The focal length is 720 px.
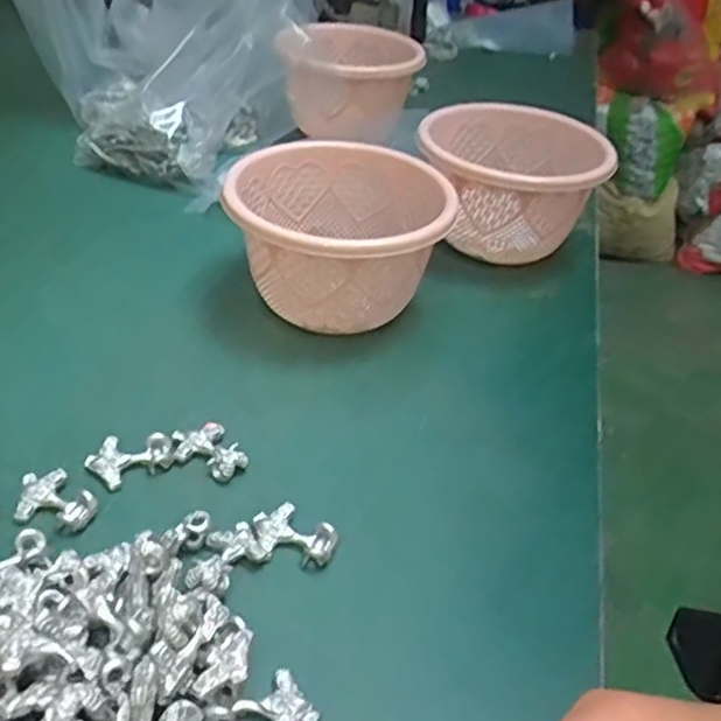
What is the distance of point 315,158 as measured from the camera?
19.71 inches

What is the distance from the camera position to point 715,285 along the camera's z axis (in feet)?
7.649

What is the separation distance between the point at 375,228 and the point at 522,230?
11.2cm

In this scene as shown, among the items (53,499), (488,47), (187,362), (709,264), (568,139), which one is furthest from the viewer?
(709,264)

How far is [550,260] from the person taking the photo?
58.7 cm

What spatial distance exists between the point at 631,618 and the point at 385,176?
47.78 inches

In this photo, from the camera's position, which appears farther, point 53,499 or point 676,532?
point 676,532

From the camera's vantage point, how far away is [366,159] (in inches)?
19.77

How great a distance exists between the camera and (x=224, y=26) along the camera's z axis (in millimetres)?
775

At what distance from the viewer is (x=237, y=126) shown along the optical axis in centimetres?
71.2

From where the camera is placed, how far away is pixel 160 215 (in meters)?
0.576

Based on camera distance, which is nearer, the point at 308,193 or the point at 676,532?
the point at 308,193

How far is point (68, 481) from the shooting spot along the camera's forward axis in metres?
0.362

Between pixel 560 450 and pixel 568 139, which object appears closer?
pixel 560 450

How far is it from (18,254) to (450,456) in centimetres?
34.9

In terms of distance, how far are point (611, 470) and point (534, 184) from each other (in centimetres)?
105.4

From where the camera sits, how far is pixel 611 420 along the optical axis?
5.041ft

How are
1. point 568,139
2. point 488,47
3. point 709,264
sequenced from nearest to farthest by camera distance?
1. point 568,139
2. point 488,47
3. point 709,264

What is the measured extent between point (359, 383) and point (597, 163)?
0.268 metres

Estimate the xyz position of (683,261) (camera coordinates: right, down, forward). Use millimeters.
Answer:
(1070, -327, 2379)

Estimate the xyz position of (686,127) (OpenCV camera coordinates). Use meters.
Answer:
(1.182, -0.844, 2.601)

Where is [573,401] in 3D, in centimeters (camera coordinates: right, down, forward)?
(14.3, 2.8, 48.0)

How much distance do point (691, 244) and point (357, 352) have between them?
7.874 ft
